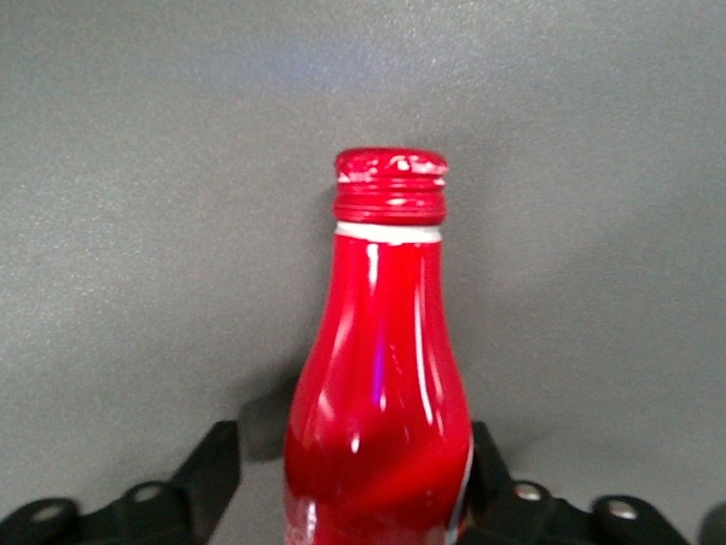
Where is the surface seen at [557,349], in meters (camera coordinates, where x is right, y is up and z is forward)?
(0.065, -0.026, 0.153)

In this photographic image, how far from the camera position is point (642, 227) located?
147mm

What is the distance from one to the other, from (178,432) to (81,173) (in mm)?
86

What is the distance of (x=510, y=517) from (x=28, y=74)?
6.63 inches

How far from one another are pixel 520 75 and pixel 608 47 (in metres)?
0.028

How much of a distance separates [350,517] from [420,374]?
38mm

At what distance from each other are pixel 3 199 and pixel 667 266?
208mm

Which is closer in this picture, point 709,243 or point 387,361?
point 387,361

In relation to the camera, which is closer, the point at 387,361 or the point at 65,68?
the point at 387,361

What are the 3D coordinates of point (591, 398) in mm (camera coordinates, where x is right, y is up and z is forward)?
(78, -43, 156)

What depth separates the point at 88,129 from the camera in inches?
5.40

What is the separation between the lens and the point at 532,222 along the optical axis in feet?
0.477

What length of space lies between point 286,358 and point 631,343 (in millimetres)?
115

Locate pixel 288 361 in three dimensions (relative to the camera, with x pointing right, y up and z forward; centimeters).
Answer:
(-2.4, -2.9, 15.0)

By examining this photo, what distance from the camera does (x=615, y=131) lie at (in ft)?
0.465

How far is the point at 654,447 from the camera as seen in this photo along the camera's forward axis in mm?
160

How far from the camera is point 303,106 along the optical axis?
0.138 metres

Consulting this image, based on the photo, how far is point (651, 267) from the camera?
0.489 ft

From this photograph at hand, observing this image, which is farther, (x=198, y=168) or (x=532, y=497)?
(x=198, y=168)

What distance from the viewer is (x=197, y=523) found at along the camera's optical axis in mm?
113

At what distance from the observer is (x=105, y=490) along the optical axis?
0.510 feet
